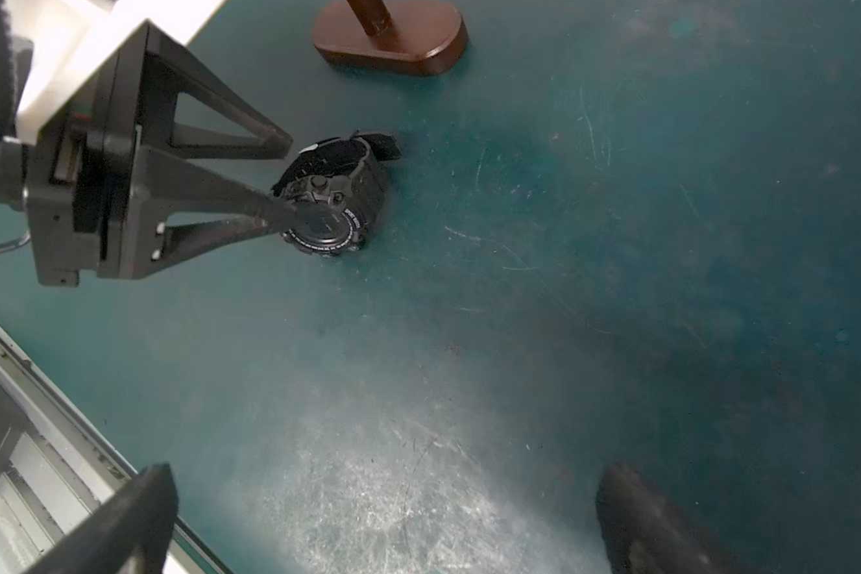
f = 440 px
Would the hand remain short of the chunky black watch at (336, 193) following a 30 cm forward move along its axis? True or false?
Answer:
False.
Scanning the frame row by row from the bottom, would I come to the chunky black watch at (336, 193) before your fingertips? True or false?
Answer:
False.
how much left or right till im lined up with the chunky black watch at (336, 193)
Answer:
Left by 2.6 cm.
